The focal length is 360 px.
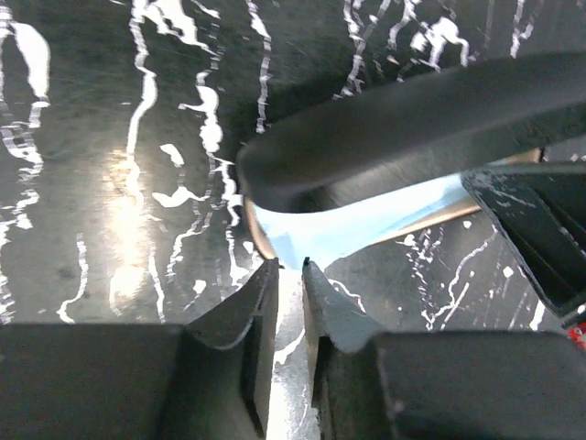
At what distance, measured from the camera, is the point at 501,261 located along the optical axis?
0.222 metres

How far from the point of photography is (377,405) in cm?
3.8

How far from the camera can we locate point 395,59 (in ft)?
0.566

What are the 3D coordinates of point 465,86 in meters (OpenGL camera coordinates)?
(0.058, 0.047, -0.121)

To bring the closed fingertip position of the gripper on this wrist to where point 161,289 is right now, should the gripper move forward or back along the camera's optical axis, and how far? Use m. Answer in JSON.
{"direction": "forward", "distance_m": 0.033}

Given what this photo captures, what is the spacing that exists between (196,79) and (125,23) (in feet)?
0.112

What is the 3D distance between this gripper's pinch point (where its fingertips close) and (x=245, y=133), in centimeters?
6.8

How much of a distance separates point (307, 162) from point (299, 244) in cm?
6.2

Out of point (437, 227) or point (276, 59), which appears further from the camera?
point (437, 227)

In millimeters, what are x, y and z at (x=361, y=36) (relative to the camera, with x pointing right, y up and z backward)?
(31, 88, -166)

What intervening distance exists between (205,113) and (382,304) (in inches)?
5.69

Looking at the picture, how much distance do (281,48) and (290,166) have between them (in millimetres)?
82

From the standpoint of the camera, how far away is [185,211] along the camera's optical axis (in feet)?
0.568

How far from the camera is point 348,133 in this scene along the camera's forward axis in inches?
4.44

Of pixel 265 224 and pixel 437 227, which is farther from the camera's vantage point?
pixel 437 227

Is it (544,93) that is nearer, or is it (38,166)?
(544,93)

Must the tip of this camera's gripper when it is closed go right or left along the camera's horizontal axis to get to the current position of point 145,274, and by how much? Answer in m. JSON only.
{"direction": "left", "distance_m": 0.073}

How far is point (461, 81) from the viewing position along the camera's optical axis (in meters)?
0.125

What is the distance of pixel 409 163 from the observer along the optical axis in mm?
100

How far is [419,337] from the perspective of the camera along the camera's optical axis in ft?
0.111

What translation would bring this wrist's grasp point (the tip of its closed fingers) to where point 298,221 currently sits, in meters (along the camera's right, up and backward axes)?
(0.004, 0.020, -0.010)

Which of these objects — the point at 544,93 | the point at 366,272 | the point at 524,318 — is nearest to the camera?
the point at 544,93

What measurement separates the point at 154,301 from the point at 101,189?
0.062 metres

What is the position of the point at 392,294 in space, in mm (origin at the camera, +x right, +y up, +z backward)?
(58, -42, -212)

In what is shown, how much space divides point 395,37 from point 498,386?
0.576ft

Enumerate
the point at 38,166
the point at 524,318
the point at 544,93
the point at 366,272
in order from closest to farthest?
the point at 544,93 < the point at 38,166 < the point at 366,272 < the point at 524,318

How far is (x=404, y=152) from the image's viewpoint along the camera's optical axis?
0.327 feet
